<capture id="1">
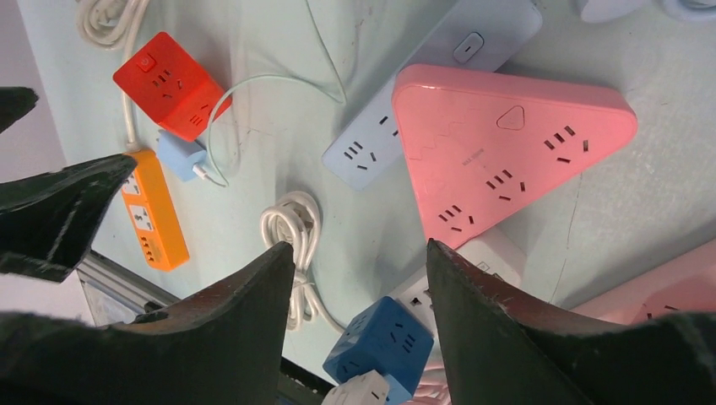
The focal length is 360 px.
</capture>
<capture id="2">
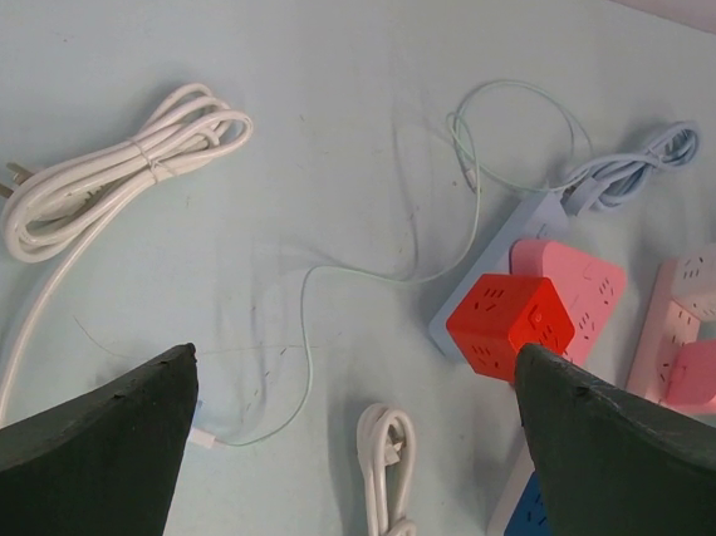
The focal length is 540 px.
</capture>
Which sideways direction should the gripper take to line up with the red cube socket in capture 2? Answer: right
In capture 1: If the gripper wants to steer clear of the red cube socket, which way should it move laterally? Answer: right
